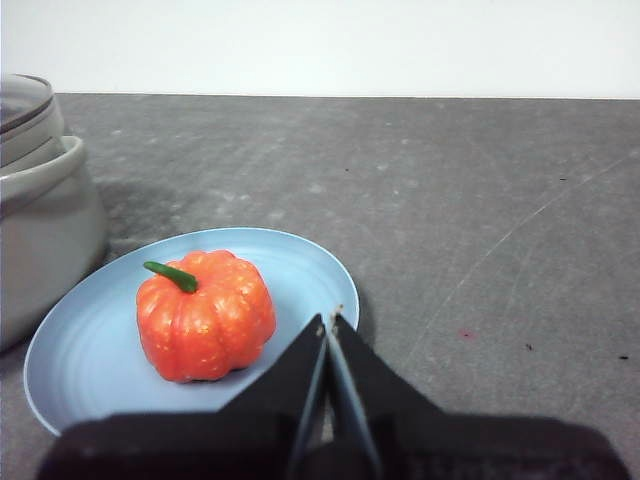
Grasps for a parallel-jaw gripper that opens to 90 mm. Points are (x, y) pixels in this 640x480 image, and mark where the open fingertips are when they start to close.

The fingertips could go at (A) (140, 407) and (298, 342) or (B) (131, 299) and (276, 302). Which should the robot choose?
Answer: B

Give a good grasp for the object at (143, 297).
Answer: [[122, 323], [277, 277]]

